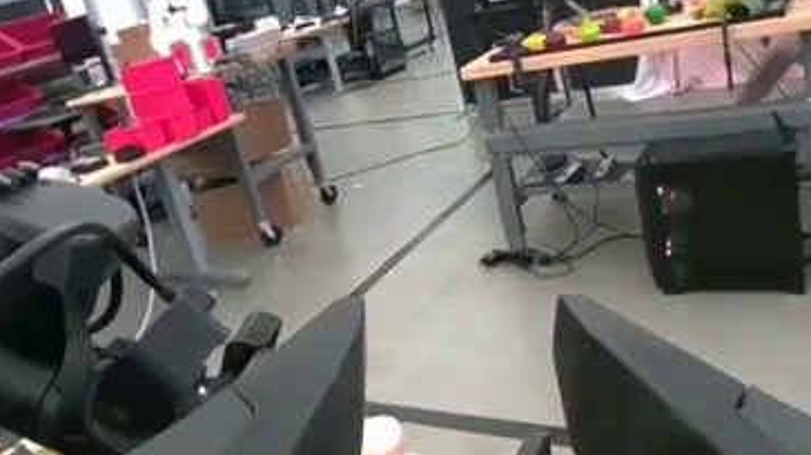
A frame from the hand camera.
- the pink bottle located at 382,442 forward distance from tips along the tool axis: 23.4 cm
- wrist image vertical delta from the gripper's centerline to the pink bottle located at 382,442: 21.4 cm down
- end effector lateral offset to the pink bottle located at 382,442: 1.5 cm left
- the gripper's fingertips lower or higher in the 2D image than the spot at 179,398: higher
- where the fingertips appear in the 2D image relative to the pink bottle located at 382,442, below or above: above
